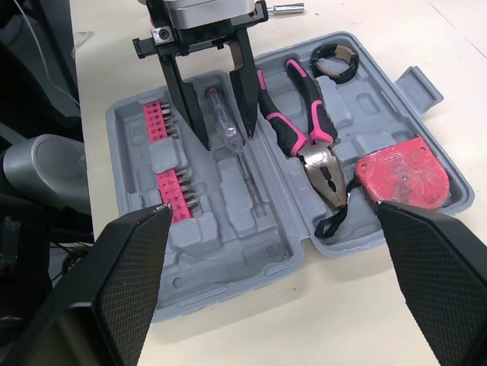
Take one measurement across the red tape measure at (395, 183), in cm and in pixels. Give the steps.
True span ≈ 5.6 cm
Edge pixels: (368, 195), (441, 166)
Span in the image = sqrt((441 - 368)^2 + (195 - 166)^2) = 79 px
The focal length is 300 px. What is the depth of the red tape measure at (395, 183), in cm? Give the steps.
Depth = focal length * true span / span in the image = 300 * 5.6 / 79 = 21.3 cm
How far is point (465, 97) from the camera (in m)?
0.266
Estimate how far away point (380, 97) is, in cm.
26.1
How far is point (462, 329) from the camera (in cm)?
6.3
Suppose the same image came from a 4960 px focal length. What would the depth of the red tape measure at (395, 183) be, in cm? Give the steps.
Depth = focal length * true span / span in the image = 4960 * 5.6 / 79 = 351.6 cm
